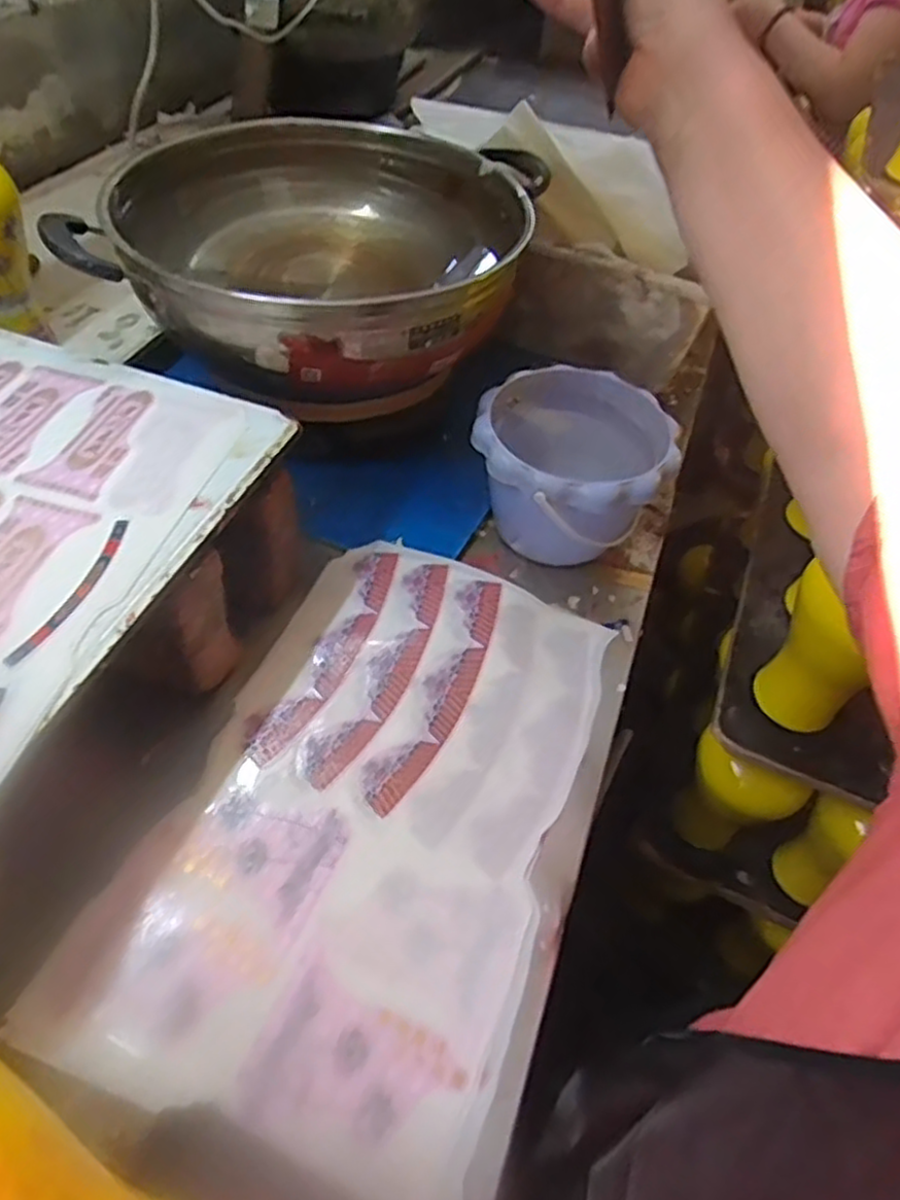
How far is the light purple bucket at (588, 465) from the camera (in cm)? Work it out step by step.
Endpoints: (473, 448), (680, 448)
True span: about 17.5 cm
Apparent span = 680 - 473 = 207 px
Focal length: about 750 px
Depth = focal length * true span / apparent span = 750 * 17.5 / 207 = 63.4 cm
